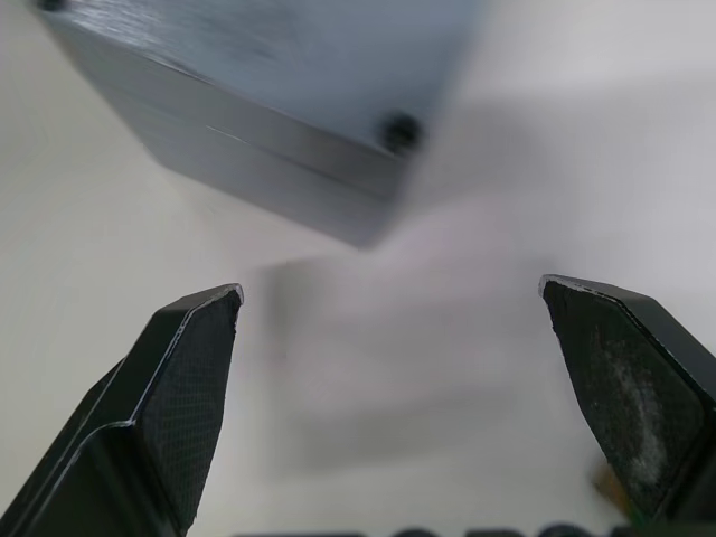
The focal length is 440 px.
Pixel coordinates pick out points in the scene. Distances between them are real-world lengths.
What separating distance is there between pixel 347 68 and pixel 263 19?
1.8 cm

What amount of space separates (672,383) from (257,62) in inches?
3.24

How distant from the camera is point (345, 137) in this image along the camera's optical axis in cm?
7.5

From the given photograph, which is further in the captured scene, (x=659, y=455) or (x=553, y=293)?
(x=553, y=293)

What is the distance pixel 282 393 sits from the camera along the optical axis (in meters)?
0.111

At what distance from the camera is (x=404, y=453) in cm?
11.1

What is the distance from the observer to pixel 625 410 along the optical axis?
2.81 inches

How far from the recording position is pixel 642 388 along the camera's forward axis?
68 millimetres

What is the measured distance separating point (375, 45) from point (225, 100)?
2.9cm

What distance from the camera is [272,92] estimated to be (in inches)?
2.96

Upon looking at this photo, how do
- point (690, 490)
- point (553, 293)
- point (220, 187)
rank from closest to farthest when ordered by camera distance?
point (690, 490) < point (553, 293) < point (220, 187)

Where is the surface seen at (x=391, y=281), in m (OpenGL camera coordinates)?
(0.010, -0.004, -0.123)

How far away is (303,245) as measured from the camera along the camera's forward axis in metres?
0.124

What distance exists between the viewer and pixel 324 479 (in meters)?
0.105

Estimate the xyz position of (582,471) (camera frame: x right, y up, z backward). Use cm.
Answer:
(5.2, -4.7, -9.9)

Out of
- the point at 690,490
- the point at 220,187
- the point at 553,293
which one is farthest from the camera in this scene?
the point at 220,187

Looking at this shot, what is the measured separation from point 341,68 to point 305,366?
7.2cm

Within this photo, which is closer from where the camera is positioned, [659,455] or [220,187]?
[659,455]

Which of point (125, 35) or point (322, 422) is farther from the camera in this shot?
point (322, 422)

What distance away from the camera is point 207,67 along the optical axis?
0.242 feet

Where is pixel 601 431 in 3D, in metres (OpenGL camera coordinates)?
(0.045, -0.030, -0.079)

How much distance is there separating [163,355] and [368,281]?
0.066m
